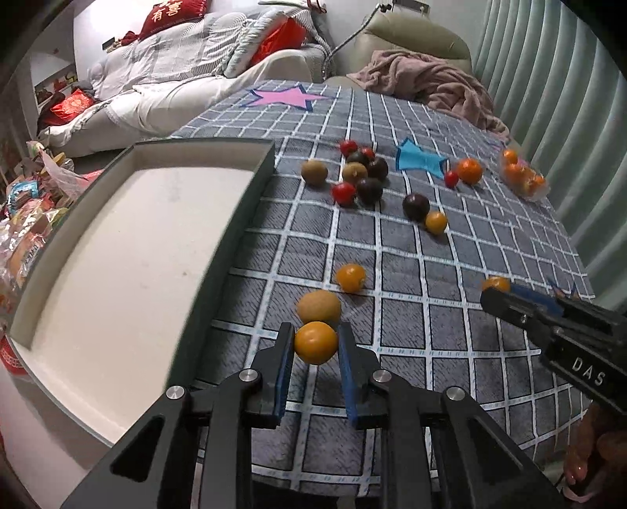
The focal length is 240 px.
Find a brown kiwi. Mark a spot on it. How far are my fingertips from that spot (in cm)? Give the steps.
Where the fingertips would meet: at (315, 330), depth ≈ 13.1 cm
Brown kiwi: at (318, 307), depth ≈ 14.1 cm
Ahead = object depth − fingertip depth = 14.1 − 13.1 = 1.0 cm
Right of the fingertips ≈ 0.2 cm
Down from the fingertips ≈ -1.2 cm
Straight-line distance = √(ahead² + right² + down²) = √(1.0² + 0.2² + (-1.2)²) = 1.6 cm
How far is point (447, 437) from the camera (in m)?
0.053
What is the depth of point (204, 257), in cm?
17.5
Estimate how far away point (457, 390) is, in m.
0.065
